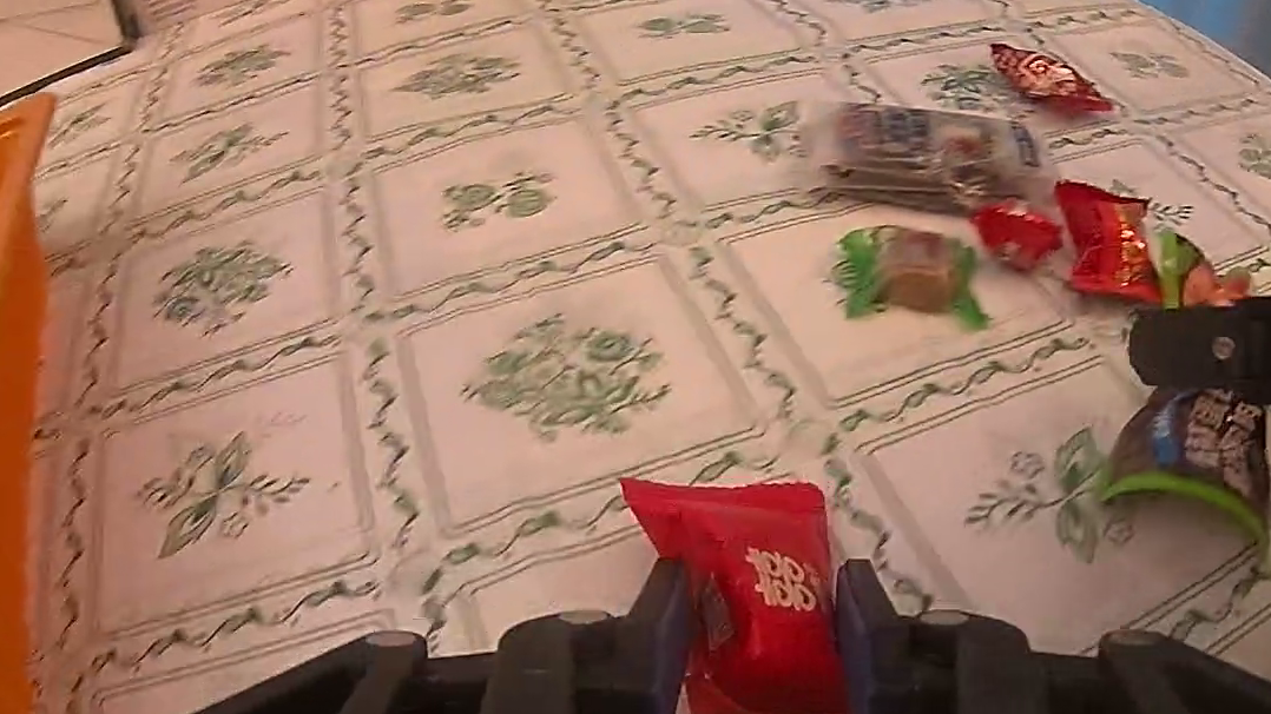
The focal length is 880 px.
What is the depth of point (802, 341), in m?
0.241
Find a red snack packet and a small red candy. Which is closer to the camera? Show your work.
Red snack packet: pixel (753, 548), depth ~ 14.7 cm
Small red candy: pixel (1015, 235), depth ~ 25.4 cm
Compare the depths: 14.7 < 25.4
Answer: red snack packet
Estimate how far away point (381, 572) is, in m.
0.187
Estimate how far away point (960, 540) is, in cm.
19.8
